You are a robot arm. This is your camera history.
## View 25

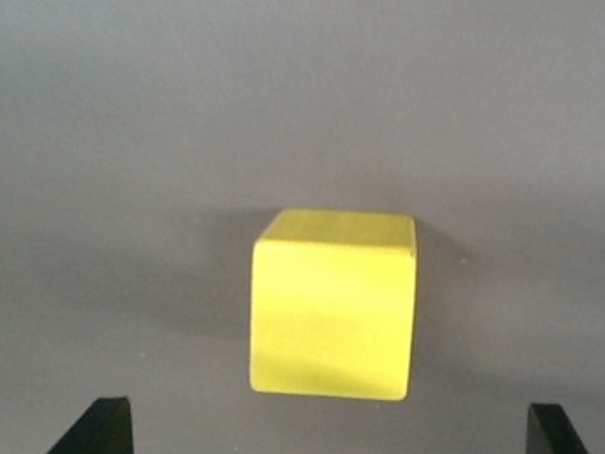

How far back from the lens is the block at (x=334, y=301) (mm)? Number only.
209
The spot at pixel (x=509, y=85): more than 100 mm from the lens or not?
Yes
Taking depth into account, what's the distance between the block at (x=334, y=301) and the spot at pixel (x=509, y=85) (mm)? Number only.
99
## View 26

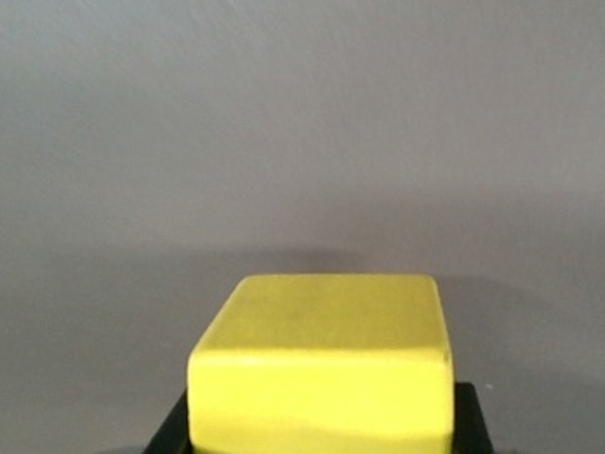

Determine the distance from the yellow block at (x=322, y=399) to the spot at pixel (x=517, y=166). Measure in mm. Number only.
100
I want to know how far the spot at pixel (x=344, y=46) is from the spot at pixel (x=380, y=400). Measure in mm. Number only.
107
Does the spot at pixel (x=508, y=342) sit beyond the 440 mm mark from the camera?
No
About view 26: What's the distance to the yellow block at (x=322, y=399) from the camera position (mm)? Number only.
129
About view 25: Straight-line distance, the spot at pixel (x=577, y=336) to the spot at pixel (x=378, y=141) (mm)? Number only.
105
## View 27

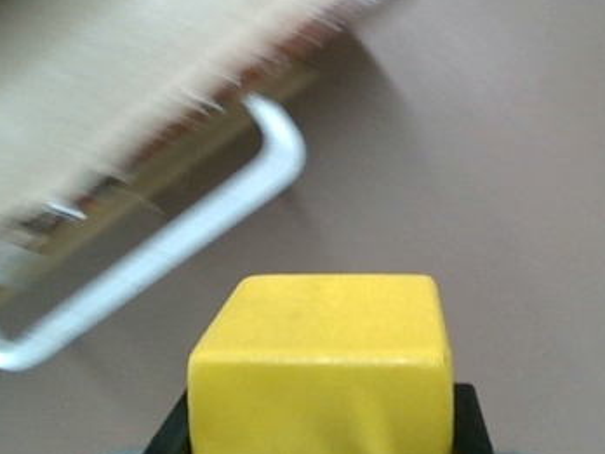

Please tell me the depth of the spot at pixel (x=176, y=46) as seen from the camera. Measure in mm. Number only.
309
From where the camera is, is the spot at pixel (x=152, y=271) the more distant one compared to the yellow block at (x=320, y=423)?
Yes
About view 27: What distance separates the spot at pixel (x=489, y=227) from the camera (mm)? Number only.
420
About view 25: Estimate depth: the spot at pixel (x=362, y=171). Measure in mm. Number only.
244
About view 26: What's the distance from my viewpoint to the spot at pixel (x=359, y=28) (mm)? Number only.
191
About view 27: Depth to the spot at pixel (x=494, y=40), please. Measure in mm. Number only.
408
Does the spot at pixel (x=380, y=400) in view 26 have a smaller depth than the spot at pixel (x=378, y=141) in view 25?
Yes
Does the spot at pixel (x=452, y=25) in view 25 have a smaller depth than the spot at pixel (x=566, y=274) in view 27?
Yes
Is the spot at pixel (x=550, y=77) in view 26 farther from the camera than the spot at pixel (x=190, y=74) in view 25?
No
